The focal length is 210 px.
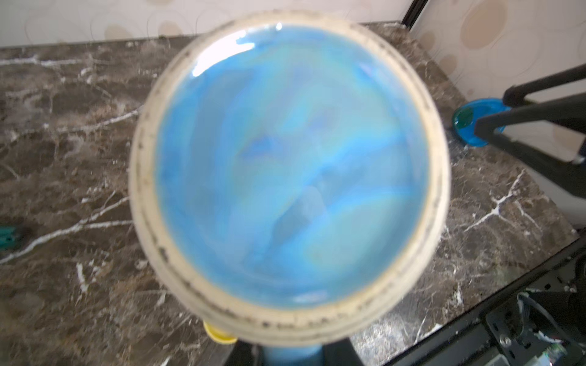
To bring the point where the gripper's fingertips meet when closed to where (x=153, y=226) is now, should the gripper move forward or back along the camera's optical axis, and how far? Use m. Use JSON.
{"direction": "back", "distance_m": 0.043}

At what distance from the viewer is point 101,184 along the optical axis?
330 mm

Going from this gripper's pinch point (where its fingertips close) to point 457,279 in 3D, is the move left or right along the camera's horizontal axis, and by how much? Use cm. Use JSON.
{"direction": "right", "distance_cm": 29.0}

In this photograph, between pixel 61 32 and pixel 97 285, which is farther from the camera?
pixel 61 32

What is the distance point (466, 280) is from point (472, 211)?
0.447ft

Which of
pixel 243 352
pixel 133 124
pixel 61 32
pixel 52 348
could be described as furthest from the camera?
pixel 61 32

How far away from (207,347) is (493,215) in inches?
22.21

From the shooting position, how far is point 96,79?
0.41m

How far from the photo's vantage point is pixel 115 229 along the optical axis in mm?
306

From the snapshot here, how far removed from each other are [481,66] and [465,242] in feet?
1.65

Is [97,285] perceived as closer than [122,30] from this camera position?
Yes

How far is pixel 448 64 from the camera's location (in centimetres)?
65.5

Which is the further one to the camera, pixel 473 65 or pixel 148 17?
pixel 473 65

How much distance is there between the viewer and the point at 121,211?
1.041 ft

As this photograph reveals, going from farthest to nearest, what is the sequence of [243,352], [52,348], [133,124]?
[133,124] → [52,348] → [243,352]

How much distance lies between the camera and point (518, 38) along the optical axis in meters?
0.50

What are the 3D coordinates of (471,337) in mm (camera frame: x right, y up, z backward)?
(282, -224, -319)

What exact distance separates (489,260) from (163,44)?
2.620ft

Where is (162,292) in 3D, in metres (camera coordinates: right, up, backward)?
(-0.177, -0.141, -0.283)

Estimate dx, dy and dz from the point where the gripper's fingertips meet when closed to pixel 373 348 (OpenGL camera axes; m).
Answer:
(0.119, -0.170, -0.198)

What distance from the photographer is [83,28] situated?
45.1 cm

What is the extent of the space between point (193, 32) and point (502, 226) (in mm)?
822

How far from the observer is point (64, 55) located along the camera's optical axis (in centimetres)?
42.1

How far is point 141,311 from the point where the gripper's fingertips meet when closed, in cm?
28.6

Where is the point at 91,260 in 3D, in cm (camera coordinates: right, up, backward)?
(-27.9, -10.0, -28.6)

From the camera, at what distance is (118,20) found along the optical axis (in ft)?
1.52

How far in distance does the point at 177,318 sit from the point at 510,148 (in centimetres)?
24.7
